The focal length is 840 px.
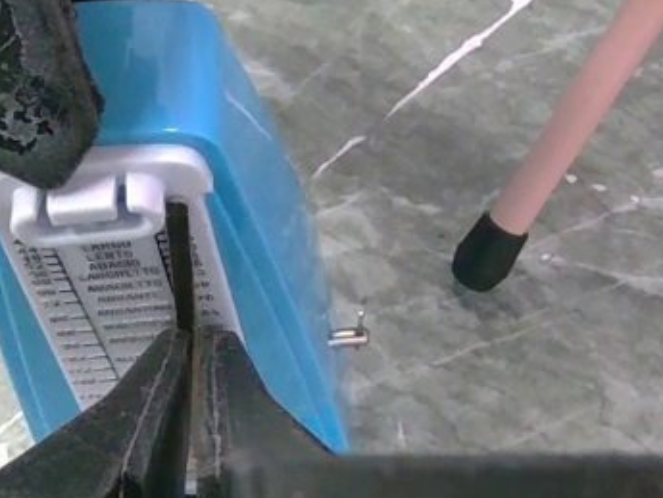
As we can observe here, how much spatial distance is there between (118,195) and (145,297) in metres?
0.026

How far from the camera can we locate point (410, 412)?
293mm

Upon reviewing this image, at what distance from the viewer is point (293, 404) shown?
170 mm

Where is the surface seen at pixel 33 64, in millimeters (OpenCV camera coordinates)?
(-34, -21, 92)

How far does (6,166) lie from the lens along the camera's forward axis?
0.100m

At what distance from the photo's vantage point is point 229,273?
0.132 meters

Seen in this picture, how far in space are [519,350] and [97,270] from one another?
210mm

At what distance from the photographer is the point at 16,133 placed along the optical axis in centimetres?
9.7

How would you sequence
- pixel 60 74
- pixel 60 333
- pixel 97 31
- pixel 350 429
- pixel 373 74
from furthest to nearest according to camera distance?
pixel 373 74 > pixel 350 429 > pixel 60 333 > pixel 97 31 > pixel 60 74

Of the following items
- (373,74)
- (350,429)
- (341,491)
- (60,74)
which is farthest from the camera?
(373,74)

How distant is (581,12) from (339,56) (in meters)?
0.104

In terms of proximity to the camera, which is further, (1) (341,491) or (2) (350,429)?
(2) (350,429)

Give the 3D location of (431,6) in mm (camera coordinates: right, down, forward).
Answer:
(42, -105, 369)

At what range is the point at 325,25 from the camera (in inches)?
14.32

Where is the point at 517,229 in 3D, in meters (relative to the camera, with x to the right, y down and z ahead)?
(0.062, -0.007, 0.293)

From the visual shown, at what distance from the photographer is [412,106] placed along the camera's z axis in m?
0.347

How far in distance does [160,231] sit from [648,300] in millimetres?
241

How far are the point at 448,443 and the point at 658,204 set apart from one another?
4.85 inches

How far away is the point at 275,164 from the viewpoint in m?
0.144

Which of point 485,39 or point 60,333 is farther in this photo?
point 485,39

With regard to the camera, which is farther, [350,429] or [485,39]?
[485,39]

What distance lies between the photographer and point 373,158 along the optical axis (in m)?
0.336

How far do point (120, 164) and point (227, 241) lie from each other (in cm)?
2.4
